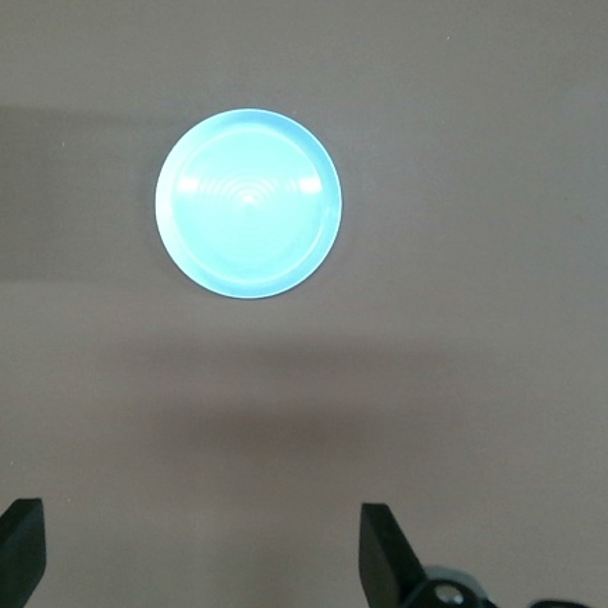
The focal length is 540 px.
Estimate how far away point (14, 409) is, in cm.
59.8
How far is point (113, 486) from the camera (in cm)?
60.6
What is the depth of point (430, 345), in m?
0.565
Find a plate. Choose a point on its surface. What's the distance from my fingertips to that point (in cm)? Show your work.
Where the fingertips would meet: at (207, 516), depth ≈ 16.4 cm
Plate: at (246, 189), depth ≈ 54.8 cm
Forward = object depth - fingertip depth = 54.8 - 16.4 = 38.4 cm
Right of the fingertips ≈ 1.5 cm
Down from the fingertips ≈ -19.3 cm
Straight-line distance = sqrt(forward^2 + right^2 + down^2) = sqrt(38.4^2 + 1.5^2 + (-19.3)^2) = 43.0 cm
